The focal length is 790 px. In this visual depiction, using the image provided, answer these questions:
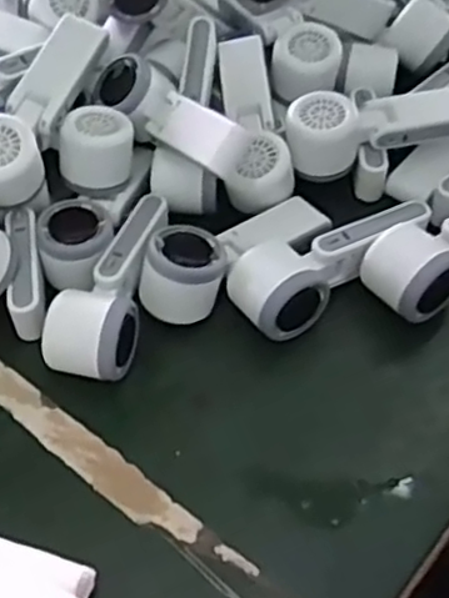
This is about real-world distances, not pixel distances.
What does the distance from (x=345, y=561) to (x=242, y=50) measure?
43.7cm

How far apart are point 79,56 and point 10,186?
4.80 inches

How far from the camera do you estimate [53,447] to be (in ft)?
1.720

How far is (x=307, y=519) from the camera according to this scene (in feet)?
1.638

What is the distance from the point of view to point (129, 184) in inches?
25.06

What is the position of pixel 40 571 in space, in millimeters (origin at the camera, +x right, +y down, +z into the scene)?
(-103, 152, 434)

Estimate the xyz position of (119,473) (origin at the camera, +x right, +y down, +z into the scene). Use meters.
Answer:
(-0.070, 0.115, 0.514)

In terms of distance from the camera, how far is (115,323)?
52.8 centimetres

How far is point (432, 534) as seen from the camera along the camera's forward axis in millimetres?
487

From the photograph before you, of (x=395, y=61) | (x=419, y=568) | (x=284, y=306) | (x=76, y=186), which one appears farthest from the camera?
(x=395, y=61)

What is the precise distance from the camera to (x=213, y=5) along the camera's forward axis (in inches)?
30.56

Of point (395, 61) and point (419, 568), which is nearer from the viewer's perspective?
point (419, 568)

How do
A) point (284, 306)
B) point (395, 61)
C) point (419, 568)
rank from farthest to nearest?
point (395, 61) > point (284, 306) > point (419, 568)

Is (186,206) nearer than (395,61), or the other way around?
(186,206)

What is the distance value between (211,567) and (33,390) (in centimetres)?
17.8

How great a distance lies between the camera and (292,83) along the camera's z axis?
2.235ft

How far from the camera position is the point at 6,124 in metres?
0.573

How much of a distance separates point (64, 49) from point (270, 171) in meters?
0.190

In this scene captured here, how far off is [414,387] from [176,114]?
27.3 cm

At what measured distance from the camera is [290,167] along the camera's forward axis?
64.1 centimetres

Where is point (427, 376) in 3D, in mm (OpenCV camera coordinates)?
(144, 55, 575)

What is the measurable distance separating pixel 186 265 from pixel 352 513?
20.2cm

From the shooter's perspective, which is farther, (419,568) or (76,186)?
(76,186)
